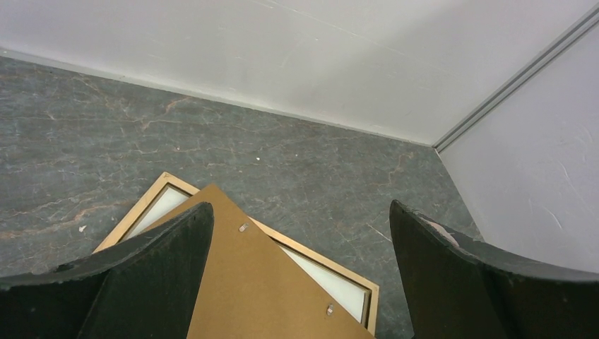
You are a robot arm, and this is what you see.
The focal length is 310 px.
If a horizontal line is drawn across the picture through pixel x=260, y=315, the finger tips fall above it.
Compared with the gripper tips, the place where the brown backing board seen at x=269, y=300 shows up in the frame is lower.
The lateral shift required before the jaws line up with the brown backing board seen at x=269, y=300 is 5.1 cm left.
